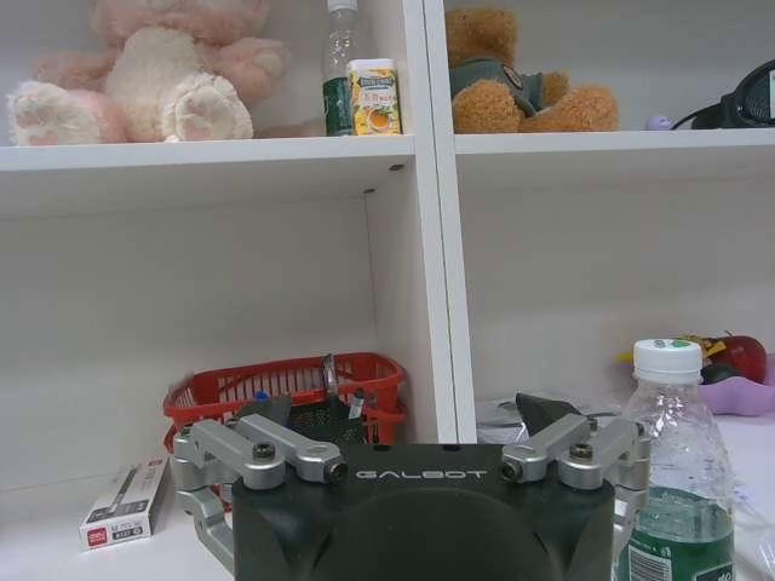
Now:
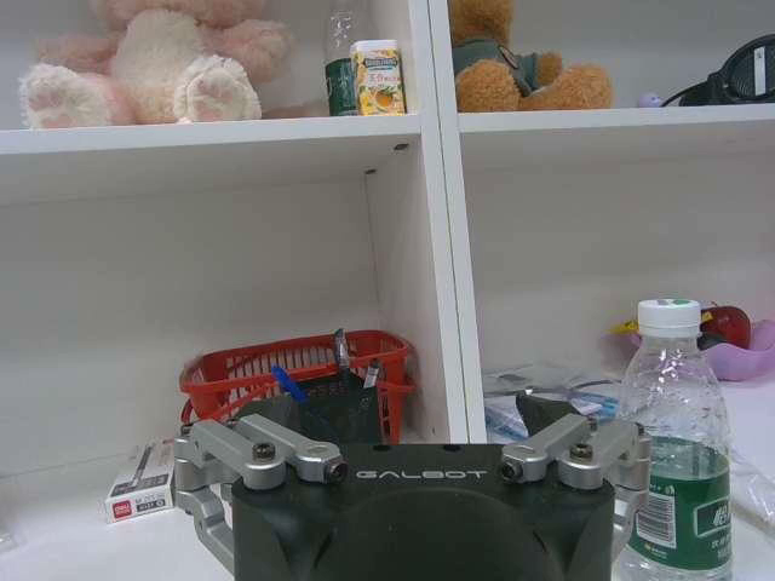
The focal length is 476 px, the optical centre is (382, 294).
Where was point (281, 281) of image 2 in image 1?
[276, 300]
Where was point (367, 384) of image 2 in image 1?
[352, 414]
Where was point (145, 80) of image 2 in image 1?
[139, 97]
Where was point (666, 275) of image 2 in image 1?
[677, 301]
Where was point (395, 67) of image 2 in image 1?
[391, 86]
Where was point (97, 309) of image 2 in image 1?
[89, 325]
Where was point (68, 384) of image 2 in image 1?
[57, 400]
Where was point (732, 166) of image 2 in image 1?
[747, 189]
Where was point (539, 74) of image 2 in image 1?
[544, 94]
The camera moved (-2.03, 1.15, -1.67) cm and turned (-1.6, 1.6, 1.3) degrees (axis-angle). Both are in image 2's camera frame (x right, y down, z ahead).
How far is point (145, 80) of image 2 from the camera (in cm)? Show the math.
Same point in image 1: (139, 97)
Lens distortion: small
With the camera's turn undone = (139, 97) rotated by (1.6, -1.6, -1.3) degrees = (114, 84)
Parallax in x = 114 − 145 = -31 px
Pixels from centre = 114 − 382 = -268 px
Depth = (focal length × move right − pixels from centre × move ahead) ÷ parallax = (476 × (-2.03) − (-268) × (-1.67)) ÷ (-31) = (-966.28 − 447.56) ÷ (-31) = -1413.84 ÷ (-31) = 45.6 cm
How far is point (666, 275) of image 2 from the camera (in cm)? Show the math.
Same point in image 1: (677, 301)
Lens distortion: small
With the camera's turn undone = (677, 301) rotated by (1.6, -1.6, -1.3) degrees = (659, 281)
Parallax in x = 659 − 666 = -7 px, too small to triangulate
Depth by eye ≈ 79.8 cm
